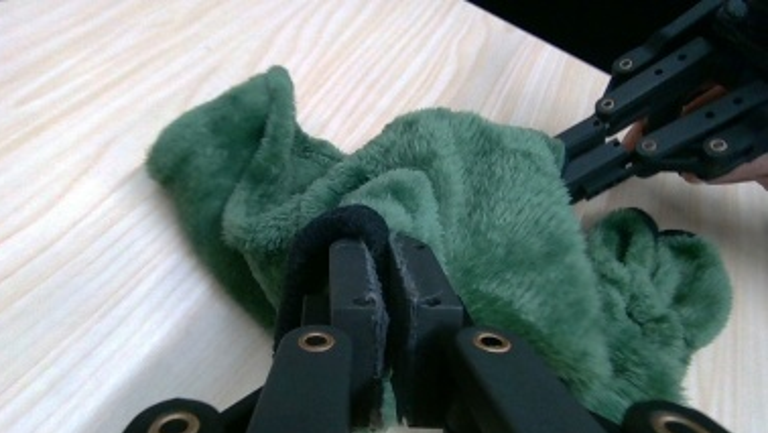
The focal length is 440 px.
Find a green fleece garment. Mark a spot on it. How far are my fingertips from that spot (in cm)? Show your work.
Where the fingertips would meet: at (374, 273), depth ~ 11.4 cm
Green fleece garment: at (614, 297), depth ~ 18.5 cm
Forward = object depth - fingertip depth = 18.5 - 11.4 = 7.1 cm
Right of the fingertips ~ 10.7 cm
Down from the fingertips ~ 1.5 cm
Distance = sqrt(forward**2 + right**2 + down**2) = sqrt(7.1**2 + 10.7**2 + 1.5**2) = 12.9 cm
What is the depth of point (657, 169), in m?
0.189
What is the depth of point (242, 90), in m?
0.186
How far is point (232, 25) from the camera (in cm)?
28.7
